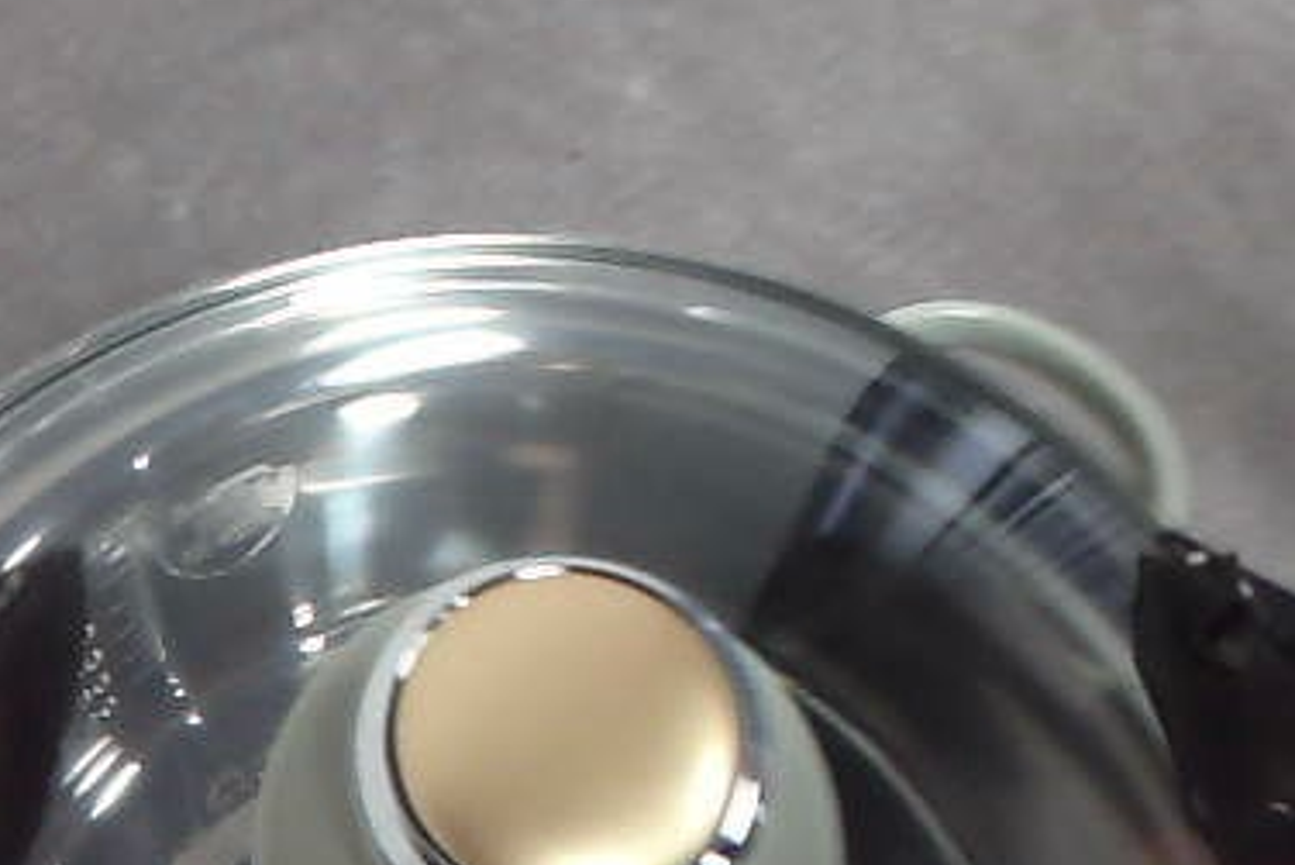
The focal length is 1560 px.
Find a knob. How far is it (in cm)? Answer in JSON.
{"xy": [563, 739], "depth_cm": 17.6}
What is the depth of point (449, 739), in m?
0.17
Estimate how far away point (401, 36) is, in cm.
53.0
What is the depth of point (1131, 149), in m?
0.53
